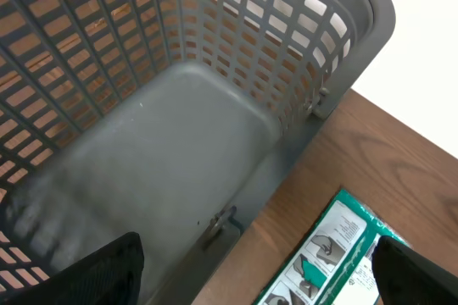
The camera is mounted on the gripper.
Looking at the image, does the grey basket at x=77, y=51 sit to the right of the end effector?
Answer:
nope
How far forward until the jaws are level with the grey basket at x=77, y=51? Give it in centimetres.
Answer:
approximately 26.4 centimetres
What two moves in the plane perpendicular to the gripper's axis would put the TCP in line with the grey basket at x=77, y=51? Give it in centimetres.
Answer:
21.1 centimetres left, 3.9 centimetres up
